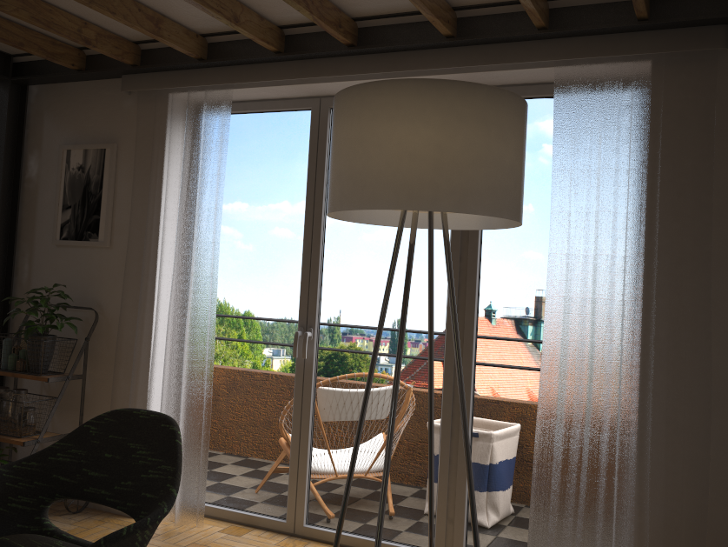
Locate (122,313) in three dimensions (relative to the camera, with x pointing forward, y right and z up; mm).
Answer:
(4083, -1284, -213)

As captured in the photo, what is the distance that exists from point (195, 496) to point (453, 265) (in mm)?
1735

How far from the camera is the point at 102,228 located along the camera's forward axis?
13.9 feet

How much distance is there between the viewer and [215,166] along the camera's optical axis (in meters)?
3.94

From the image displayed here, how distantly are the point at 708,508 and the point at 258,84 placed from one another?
9.05ft

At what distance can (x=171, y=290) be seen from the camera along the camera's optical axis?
393 cm

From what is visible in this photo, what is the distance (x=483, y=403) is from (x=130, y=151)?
2314 mm

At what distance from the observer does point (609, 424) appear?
3107mm

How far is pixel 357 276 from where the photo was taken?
3859mm

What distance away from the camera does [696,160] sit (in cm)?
299

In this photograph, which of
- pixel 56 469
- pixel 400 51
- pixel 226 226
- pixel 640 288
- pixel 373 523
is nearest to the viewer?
pixel 56 469

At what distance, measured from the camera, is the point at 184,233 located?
3.95 metres

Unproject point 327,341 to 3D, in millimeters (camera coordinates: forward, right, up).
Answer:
(3915, -188, -343)

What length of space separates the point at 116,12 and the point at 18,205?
1700mm

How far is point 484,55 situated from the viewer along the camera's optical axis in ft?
10.8

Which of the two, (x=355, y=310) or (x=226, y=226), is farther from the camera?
(x=226, y=226)

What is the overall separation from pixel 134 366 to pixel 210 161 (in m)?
1.15

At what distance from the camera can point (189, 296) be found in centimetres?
388

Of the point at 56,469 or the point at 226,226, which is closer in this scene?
the point at 56,469

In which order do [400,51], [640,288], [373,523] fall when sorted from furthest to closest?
[373,523] → [400,51] → [640,288]

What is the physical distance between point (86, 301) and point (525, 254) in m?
2.42

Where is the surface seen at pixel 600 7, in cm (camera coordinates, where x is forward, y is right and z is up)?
(309, 95, 107)

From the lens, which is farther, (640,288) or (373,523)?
(373,523)
